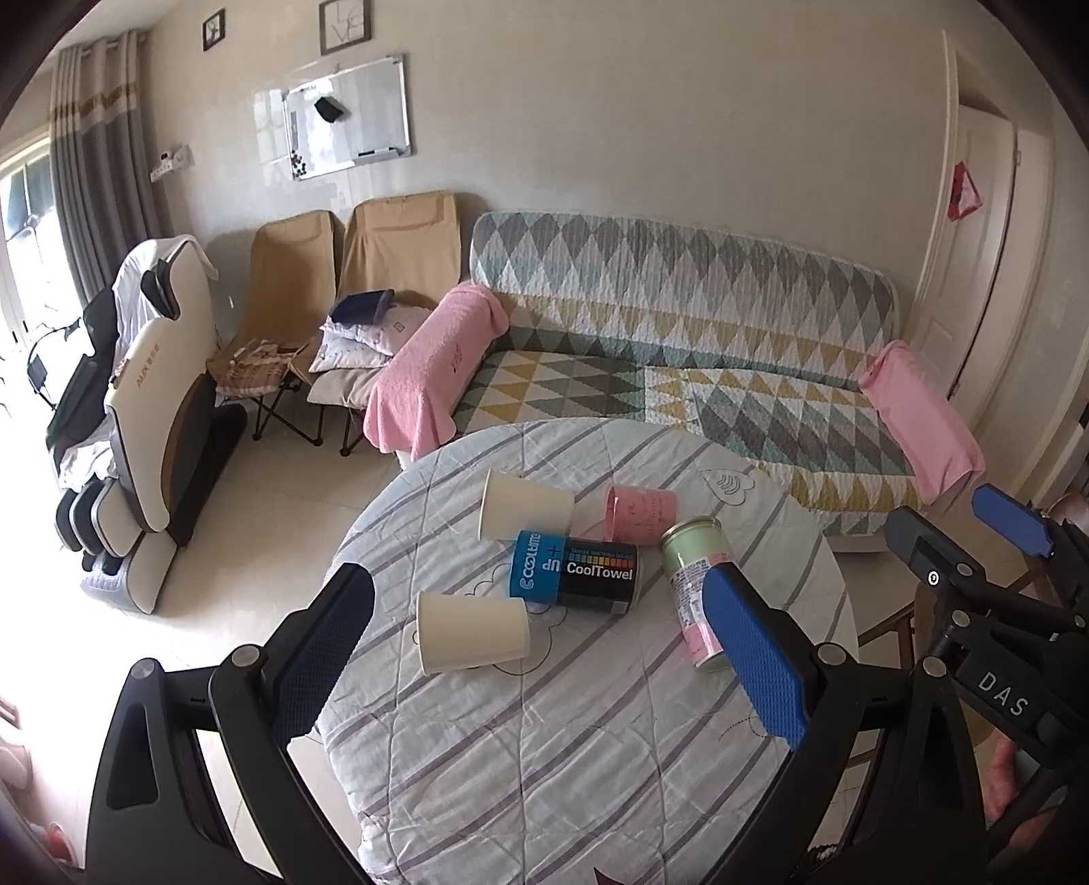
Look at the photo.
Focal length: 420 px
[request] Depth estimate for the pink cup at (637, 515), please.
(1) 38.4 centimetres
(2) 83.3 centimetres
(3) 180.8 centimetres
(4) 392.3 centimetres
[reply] 1
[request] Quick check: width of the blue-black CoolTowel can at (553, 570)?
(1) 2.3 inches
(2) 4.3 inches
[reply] 1
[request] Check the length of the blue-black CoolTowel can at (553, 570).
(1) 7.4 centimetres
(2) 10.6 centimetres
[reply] 2
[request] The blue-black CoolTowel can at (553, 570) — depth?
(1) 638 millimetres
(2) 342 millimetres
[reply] 2
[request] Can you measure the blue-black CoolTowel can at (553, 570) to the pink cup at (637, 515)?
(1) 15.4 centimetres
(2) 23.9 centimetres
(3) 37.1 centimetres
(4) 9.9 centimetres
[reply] 4
